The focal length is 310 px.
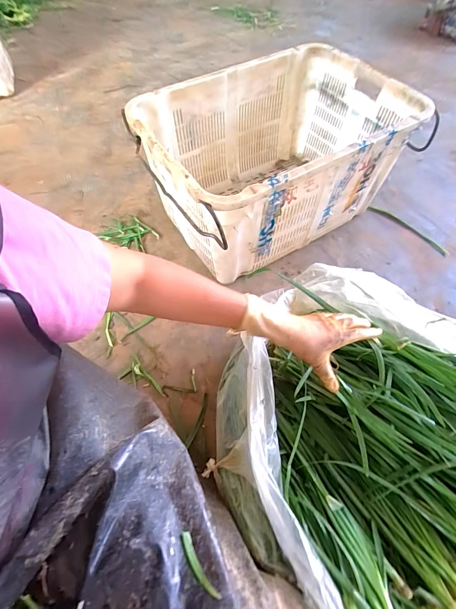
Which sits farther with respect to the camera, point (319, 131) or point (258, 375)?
point (319, 131)

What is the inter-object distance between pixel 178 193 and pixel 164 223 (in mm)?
329

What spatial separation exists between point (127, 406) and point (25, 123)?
4.144 feet

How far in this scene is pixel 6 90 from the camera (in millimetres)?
1166

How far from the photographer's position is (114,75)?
1096mm

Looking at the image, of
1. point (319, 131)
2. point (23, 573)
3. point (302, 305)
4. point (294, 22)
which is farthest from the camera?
point (294, 22)

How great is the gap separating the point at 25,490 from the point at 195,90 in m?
0.796

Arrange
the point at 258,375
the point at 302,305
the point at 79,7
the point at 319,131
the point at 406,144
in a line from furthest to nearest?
the point at 79,7 > the point at 319,131 > the point at 406,144 > the point at 302,305 > the point at 258,375

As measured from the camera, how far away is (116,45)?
113.5cm

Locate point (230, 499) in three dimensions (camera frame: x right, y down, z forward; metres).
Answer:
(0.003, 0.291, 0.459)

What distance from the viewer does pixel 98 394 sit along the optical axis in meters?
0.411

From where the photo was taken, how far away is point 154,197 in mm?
1024

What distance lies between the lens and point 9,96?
1.160 meters

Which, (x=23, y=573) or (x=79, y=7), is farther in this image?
(x=79, y=7)

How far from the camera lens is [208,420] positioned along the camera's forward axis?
0.722 m

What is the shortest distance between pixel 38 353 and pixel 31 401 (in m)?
0.036

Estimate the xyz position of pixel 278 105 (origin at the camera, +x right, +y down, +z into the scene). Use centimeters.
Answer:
(14.7, -58.0, 90.0)

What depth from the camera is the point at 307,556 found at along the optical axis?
1.158 feet

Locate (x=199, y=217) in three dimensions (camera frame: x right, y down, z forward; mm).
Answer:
(-62, -192, 682)

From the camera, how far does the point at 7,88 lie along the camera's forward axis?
1.163 m

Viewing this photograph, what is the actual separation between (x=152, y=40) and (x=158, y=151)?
771 mm

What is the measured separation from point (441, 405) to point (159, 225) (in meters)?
0.878
